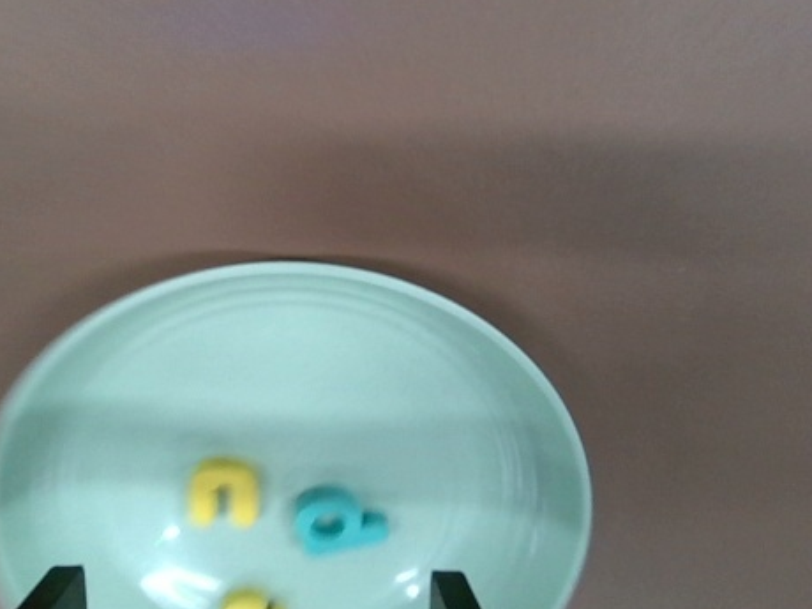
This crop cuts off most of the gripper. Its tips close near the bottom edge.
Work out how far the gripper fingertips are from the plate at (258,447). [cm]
7.6 cm.
